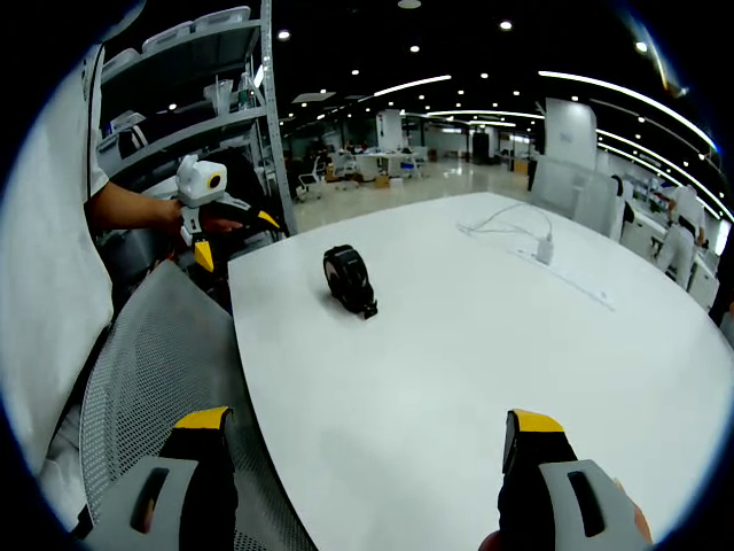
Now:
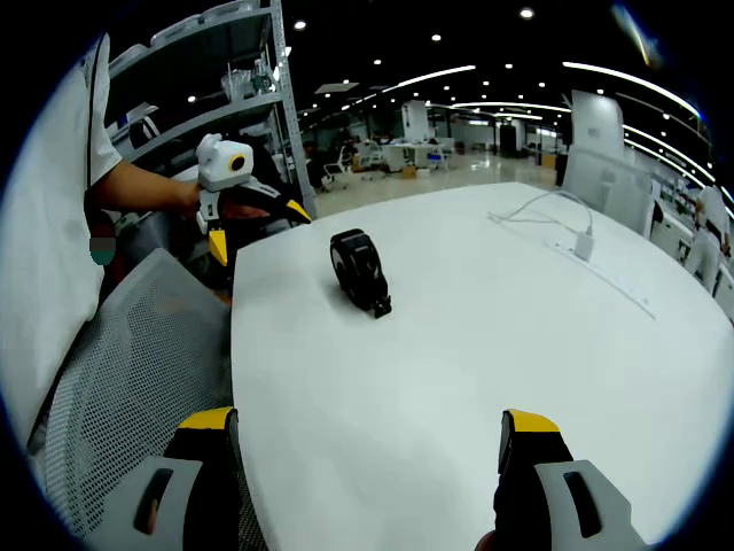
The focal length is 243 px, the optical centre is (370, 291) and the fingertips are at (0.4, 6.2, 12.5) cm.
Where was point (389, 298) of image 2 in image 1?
[376, 302]
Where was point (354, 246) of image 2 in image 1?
[347, 259]
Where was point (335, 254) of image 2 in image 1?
[329, 266]
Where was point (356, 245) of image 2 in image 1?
[348, 258]
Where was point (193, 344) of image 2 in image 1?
[206, 349]
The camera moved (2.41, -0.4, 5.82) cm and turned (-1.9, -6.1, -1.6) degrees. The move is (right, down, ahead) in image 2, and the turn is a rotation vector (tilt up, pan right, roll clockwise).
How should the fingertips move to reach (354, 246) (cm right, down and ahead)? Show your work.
In image 1: (347, 259)
Lens distortion: small
Without the rotation = (347, 259) rotated by (1.9, 6.1, 1.6) degrees = (374, 251)
Shift in x = 374 - 354 = 20 px
Pixels from centre = 374 - 370 = 4 px
Depth = (focal length · move right - pixels from centre · move ahead) / shift = (243 · 2.41 - 4 · 5.82) / 20 = (585.63 - 23.28) / 20 = 562.35 / 20 = 28.1 cm
Right of the camera = (x - centre x) · depth / focal length = (354 - 370) · 28.1 / 243 = -1.9 cm
Down from the camera = (y - centre y) · depth / focal length = (246 - 291) · 28.1 / 243 = -5.2 cm
From the fingertips = (right, down, depth) - fingertips = (-1.9, -5.2, 28.1) - (0.4, 6.2, 12.5) = (-2.3, -11.4, 15.6) cm
Between the fingers? no
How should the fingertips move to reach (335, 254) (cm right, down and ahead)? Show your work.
In image 1: (329, 266)
Lens distortion: small
Without the rotation = (329, 266) rotated by (1.9, 6.1, 1.6) degrees = (356, 257)
Shift in x = 356 - 335 = 21 px
Pixels from centre = 356 - 370 = -14 px
Depth = (focal length · move right - pixels from centre · move ahead) / shift = (243 · 2.41 - (-14) · 5.82) / 21 = (585.63 - (-81.48)) / 21 = 667.11 / 21 = 31.8 cm
Right of the camera = (x - centre x) · depth / focal length = (335 - 370) · 31.8 / 243 = -4.6 cm
Down from the camera = (y - centre y) · depth / focal length = (254 - 291) · 31.8 / 243 = -4.8 cm
From the fingertips = (right, down, depth) - fingertips = (-4.6, -4.8, 31.8) - (0.4, 6.2, 12.5) = (-5.0, -11.0, 19.3) cm
Between the fingers? no
